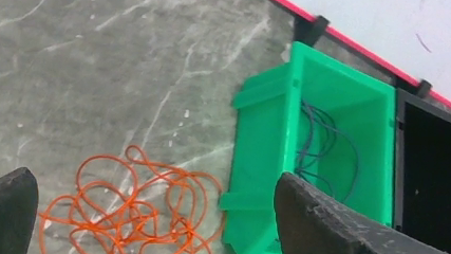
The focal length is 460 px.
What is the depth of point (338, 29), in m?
0.454
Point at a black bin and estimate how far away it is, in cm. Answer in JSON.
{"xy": [433, 212], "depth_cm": 45.6}
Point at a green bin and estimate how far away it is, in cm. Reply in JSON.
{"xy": [313, 82], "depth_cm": 39.5}
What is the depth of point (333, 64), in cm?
36.7
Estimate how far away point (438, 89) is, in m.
0.497
